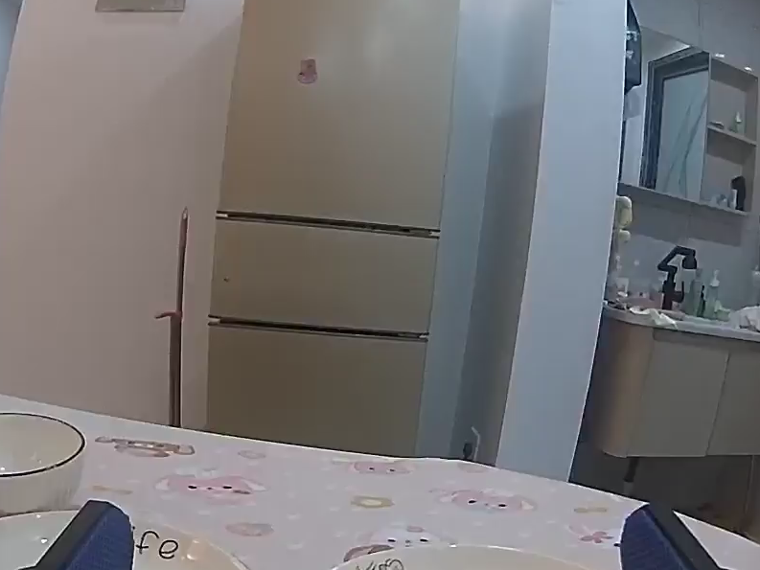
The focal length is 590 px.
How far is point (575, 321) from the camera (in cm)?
150.7
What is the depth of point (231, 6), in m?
1.652
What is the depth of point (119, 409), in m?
1.791
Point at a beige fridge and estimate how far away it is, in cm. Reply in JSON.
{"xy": [349, 32], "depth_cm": 125.1}
